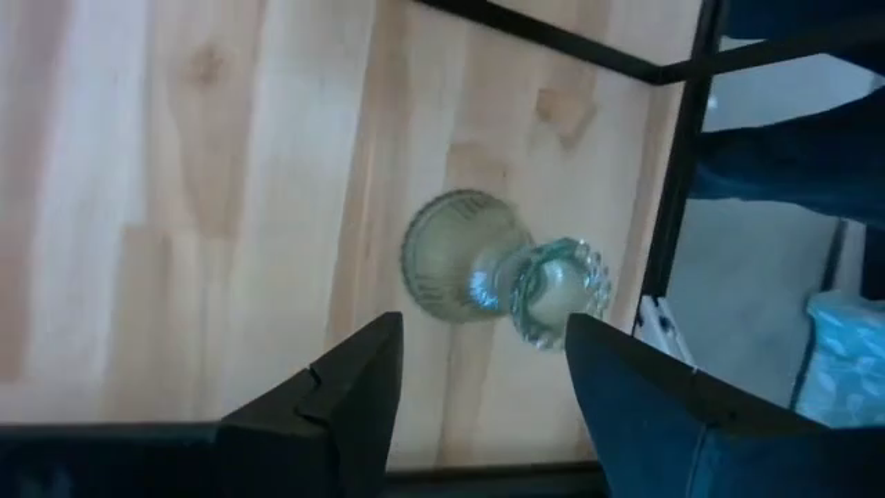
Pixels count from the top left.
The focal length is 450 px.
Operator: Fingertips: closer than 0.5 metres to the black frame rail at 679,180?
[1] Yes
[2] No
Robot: [1] Yes
